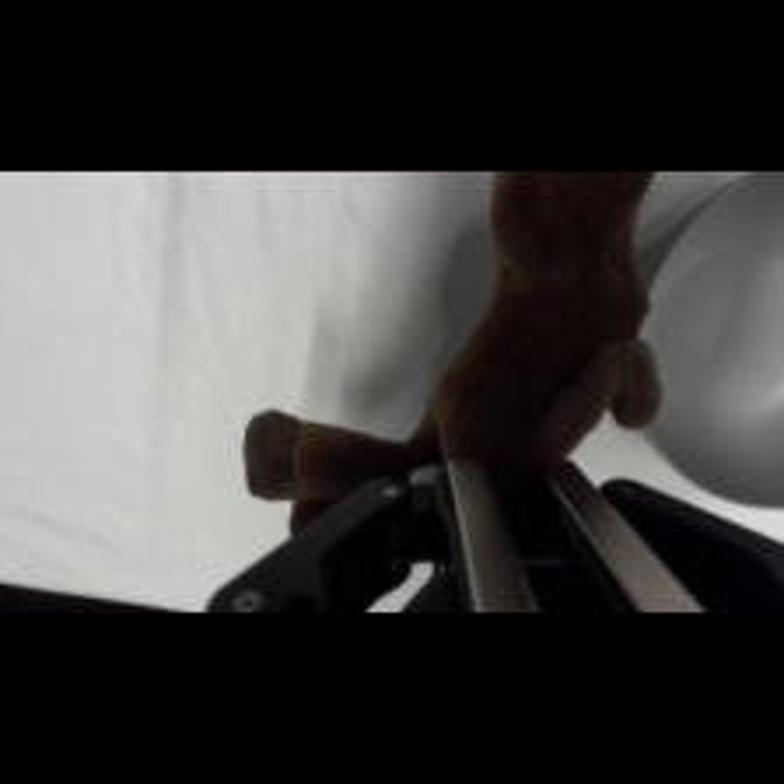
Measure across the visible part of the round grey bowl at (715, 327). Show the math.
True span ≈ 16.9 cm
Edge pixels: (714, 201), (714, 495)
Span in the image = 495 − 201 = 294 px
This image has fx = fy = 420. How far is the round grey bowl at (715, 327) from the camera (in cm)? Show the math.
Depth = focal length × true span ÷ span in the image = 420 × 16.9 ÷ 294 = 24.1 cm
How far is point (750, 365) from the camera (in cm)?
25.6
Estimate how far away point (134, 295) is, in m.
0.263
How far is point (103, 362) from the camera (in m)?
0.275
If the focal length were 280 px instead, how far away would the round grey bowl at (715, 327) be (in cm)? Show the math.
Depth = focal length × true span ÷ span in the image = 280 × 16.9 ÷ 294 = 16.1 cm
